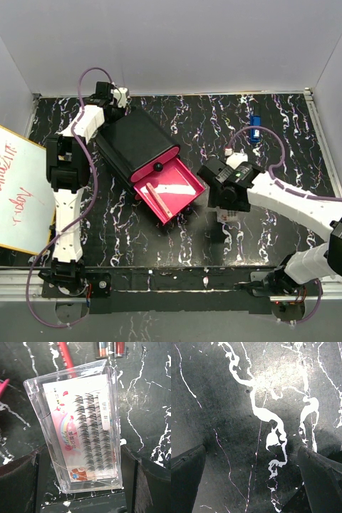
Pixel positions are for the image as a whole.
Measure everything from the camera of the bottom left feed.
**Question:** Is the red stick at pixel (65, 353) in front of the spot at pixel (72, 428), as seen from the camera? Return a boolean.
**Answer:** false

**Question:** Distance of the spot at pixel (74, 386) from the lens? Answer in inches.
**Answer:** 4.6 inches

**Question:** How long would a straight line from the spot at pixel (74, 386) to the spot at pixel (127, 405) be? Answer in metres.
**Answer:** 0.125 metres

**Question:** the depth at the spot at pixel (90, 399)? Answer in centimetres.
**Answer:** 12.1 centimetres

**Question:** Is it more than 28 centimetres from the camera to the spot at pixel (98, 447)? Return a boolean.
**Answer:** false

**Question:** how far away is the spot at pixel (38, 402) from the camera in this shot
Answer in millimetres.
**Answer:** 124 millimetres

